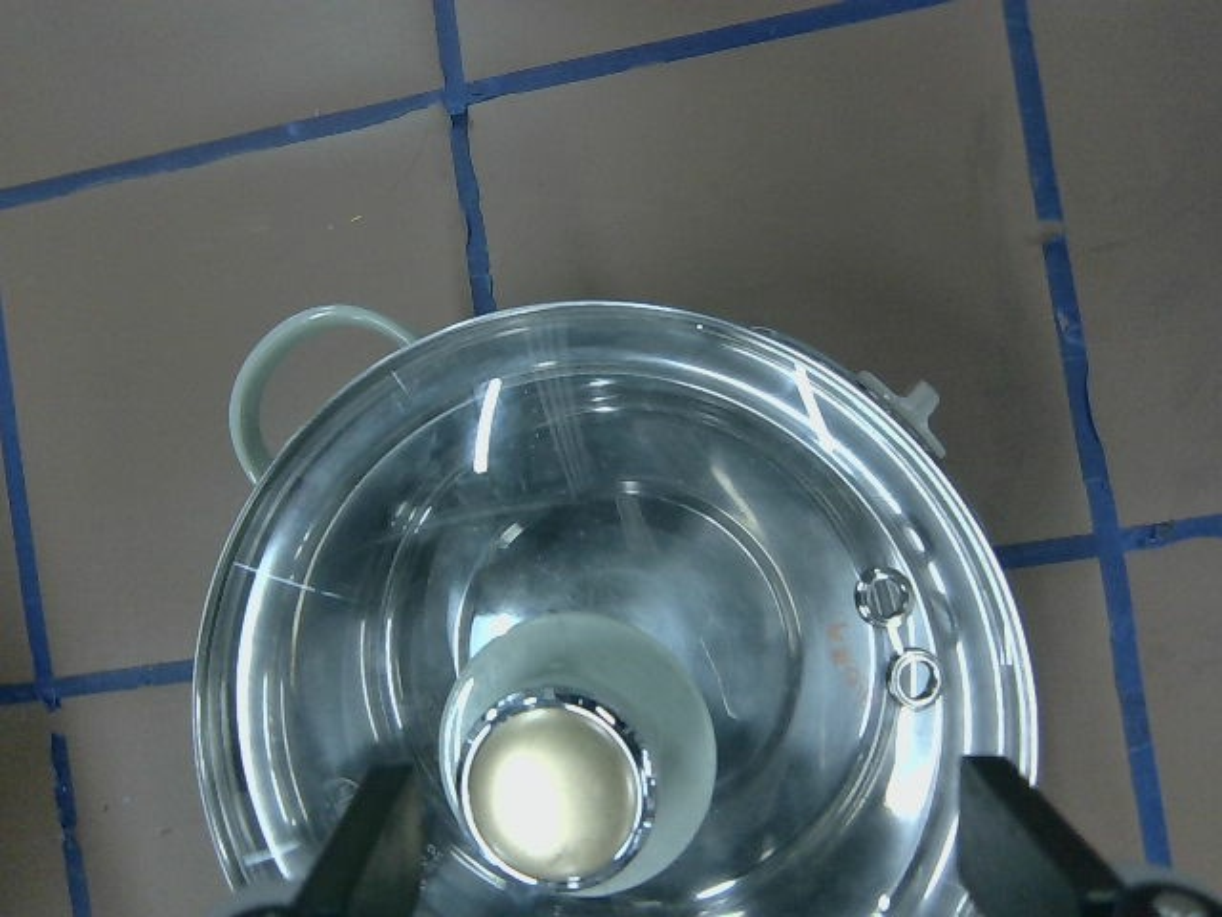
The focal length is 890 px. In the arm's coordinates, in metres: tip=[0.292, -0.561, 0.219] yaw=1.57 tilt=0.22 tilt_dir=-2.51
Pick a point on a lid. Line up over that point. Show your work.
Lid: at (669, 472)
Where the gripper would land: (696, 706)
Gap right in the picture: about -0.013 m
Gap up in the picture: about 0.063 m
Picture right, in the arm's axes = (cos(yaw), sin(yaw)) = (cos(1.57), sin(1.57)) = (0.001, 1.000)
Picture up, in the arm's axes = (-sin(yaw), cos(yaw)) = (-1.000, 0.001)
Move = gap right * picture right + gap up * picture up = -0.013 * (0.001, 1.000) + 0.063 * (-1.000, 0.001) = (-0.063, -0.013) m
Target = tip + move = (0.292, -0.561) + (-0.063, -0.013) = (0.229, -0.574) m
Length of the move = sqrt((-0.063)^2 + (-0.013)^2) = 0.064 m
Already lined up (within 0.02 m)? 0.064 >= 0.02, so no
